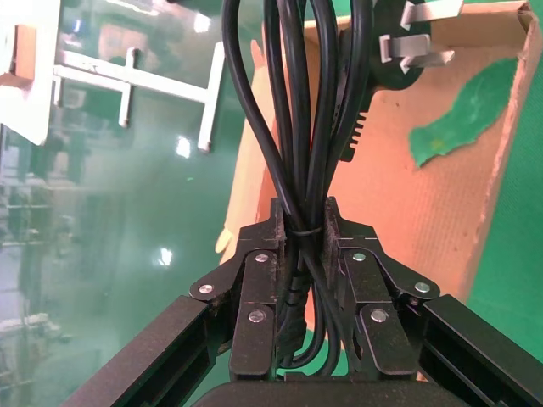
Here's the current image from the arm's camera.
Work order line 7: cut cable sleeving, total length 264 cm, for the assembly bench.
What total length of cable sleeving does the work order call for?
The work order calls for 264 cm of cable sleeving.
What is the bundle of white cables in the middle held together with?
The cables are black, held by a black tie.
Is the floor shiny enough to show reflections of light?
Yes, it is.
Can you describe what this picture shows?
A black robotic gripper with a bundle of cables is seen above an open cardboard box holding a torn green piece, with a shiny green floor and a white frame off to the left.
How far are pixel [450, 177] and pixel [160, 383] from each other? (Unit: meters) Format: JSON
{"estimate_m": 0.245}
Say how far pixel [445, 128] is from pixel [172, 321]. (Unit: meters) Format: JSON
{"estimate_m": 0.245}
